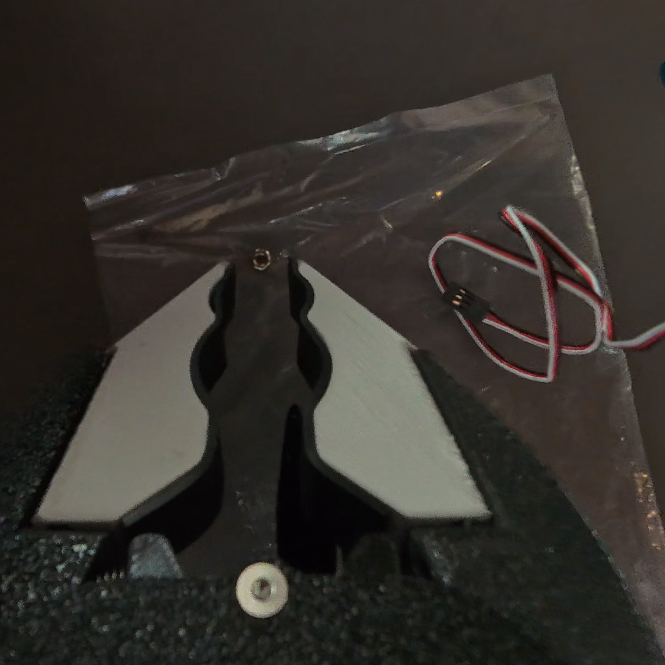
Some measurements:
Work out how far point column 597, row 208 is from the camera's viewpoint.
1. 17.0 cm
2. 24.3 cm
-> 1
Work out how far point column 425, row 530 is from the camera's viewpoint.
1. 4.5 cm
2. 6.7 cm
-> 2
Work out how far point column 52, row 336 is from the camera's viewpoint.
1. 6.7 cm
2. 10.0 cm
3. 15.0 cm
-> 3
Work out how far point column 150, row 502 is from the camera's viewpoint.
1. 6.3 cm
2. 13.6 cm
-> 1
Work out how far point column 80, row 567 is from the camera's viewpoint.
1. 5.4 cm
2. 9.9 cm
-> 1
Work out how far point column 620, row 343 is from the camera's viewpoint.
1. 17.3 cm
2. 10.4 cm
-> 1
